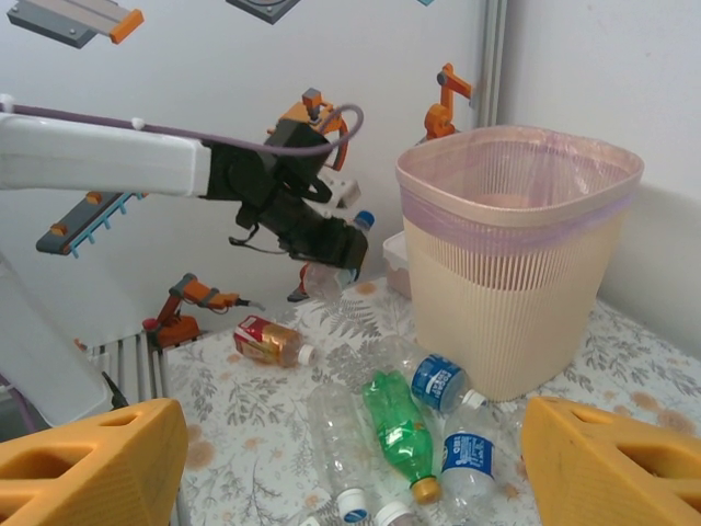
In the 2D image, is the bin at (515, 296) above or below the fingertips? above
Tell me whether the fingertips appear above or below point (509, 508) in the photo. above
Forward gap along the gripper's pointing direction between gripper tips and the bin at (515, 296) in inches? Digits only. 13.2
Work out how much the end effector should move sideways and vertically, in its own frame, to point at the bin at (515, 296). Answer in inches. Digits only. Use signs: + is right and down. (7.0, 6.7)
